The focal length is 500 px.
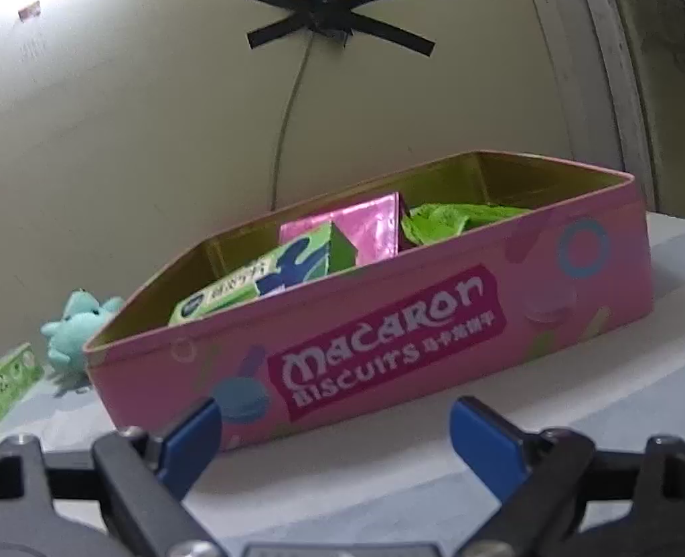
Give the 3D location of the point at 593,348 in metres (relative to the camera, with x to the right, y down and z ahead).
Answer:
(0.121, 0.033, 0.218)

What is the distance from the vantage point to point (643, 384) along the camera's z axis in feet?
0.592

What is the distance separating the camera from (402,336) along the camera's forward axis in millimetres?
220

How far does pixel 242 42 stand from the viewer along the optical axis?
46.6 cm

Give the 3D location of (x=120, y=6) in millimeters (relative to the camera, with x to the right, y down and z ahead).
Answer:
(-232, -287, 431)

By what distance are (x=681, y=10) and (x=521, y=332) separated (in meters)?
0.392

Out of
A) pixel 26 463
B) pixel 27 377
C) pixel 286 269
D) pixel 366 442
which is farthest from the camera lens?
pixel 27 377

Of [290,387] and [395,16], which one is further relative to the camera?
[395,16]

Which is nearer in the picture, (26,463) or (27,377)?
(26,463)

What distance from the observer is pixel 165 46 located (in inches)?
17.81

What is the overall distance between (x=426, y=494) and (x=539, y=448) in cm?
9.3

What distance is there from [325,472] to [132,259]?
1.279 feet

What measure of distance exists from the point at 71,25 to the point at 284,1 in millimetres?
231

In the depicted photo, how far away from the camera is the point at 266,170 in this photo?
0.506m

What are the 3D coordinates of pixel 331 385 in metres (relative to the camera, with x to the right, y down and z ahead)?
(-0.005, 0.049, 0.225)

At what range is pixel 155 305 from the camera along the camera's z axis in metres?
0.345

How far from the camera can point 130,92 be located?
459mm

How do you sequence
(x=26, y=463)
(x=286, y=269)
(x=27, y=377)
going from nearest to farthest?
1. (x=26, y=463)
2. (x=286, y=269)
3. (x=27, y=377)

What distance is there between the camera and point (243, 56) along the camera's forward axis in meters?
0.470

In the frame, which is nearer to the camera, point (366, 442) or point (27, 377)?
point (366, 442)

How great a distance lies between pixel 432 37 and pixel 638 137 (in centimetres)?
25.7

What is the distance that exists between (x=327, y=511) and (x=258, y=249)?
365 mm

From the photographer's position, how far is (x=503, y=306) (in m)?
0.218
